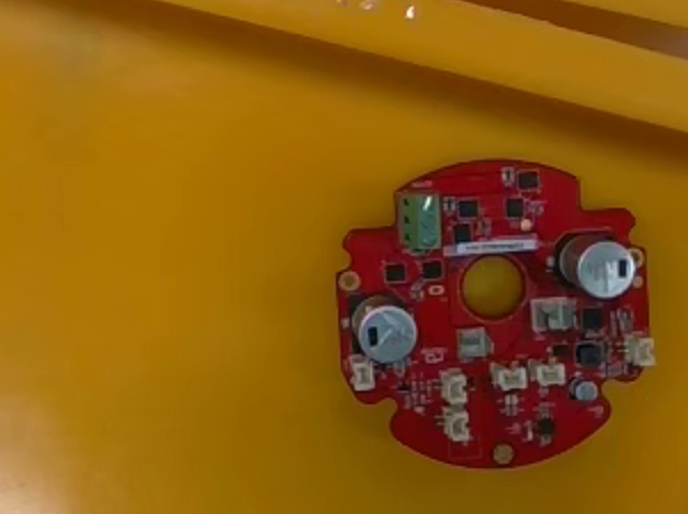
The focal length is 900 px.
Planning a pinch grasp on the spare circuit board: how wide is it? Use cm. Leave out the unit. 9.1
